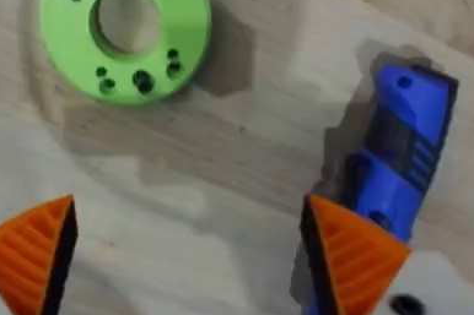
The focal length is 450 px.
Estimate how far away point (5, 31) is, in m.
0.250
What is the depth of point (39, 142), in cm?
28.4
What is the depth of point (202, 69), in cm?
26.3
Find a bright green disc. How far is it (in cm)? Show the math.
Pixel: (122, 77)
Opposite edges: (43, 38), (208, 38)
Apparent size = 208 − 43 = 165 px
Real size ≈ 8.6 cm
Depth = focal length × real size ÷ apparent size = 450 × 8.6 ÷ 165 = 23.5 cm
